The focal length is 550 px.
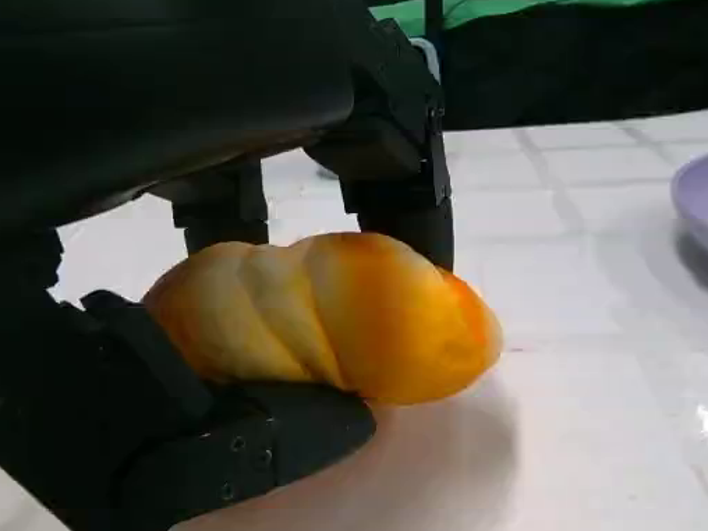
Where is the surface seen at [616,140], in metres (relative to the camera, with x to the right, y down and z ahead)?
(0.222, -0.107, 0.459)

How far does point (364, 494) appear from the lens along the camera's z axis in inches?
5.88

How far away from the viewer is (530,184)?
0.373 meters

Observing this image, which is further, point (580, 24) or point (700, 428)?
point (580, 24)

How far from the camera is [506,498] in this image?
14.4 centimetres

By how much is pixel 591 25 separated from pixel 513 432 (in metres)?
0.681

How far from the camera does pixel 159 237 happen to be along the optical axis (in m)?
0.348

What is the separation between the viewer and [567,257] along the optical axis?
0.884 ft

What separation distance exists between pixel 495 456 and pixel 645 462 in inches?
1.61

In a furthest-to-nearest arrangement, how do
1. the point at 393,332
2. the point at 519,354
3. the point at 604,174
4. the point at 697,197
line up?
the point at 604,174, the point at 697,197, the point at 519,354, the point at 393,332

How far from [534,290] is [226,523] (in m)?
0.160

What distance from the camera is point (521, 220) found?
12.48 inches

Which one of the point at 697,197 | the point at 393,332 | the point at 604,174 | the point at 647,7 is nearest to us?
the point at 393,332

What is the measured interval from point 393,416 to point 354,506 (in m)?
0.037

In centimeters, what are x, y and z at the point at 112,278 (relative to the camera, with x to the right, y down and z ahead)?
(-13.1, 0.7, 29.9)

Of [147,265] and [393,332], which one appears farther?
[147,265]

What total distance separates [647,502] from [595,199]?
23.5 centimetres

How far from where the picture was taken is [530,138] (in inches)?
19.05

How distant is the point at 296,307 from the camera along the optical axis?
0.114 m

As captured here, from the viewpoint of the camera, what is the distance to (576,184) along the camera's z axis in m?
0.365

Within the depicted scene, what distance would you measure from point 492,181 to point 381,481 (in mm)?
279

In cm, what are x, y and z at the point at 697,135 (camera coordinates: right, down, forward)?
(28.5, -10.8, 44.7)

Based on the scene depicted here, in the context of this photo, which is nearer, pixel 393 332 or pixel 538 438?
pixel 393 332
